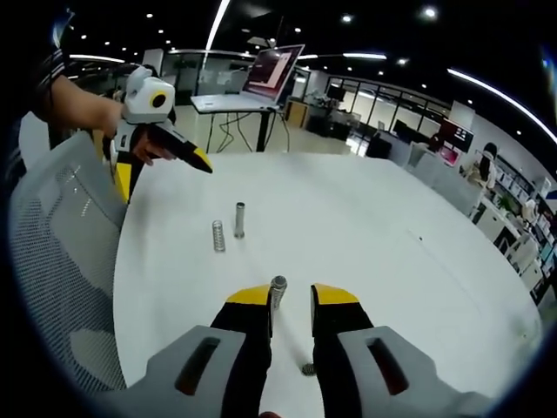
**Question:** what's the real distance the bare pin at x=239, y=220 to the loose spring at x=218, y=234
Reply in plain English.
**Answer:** Just about 4 cm.

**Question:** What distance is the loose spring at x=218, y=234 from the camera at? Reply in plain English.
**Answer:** Roughly 26 cm.

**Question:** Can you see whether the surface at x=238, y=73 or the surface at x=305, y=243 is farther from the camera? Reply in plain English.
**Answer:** The surface at x=238, y=73 is deeper.

